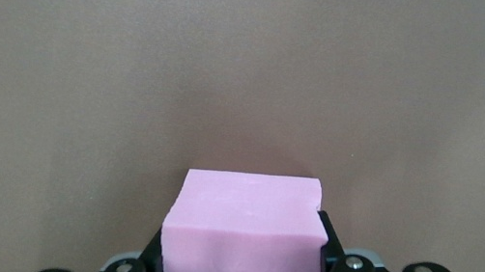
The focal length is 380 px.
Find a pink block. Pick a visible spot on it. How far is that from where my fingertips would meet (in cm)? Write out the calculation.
Where the fingertips would meet: at (247, 228), depth ≈ 16.4 cm
Pink block: at (243, 235), depth ≈ 12.4 cm
Forward = object depth - fingertip depth = 12.4 - 16.4 = -4.0 cm
Right of the fingertips ≈ 0.1 cm
Down from the fingertips ≈ -1.2 cm
Distance = √(forward² + right² + down²) = √((-4.0)² + 0.1² + (-1.2)²) = 4.2 cm
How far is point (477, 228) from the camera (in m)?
0.19
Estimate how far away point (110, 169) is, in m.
0.17
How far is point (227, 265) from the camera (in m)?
0.12
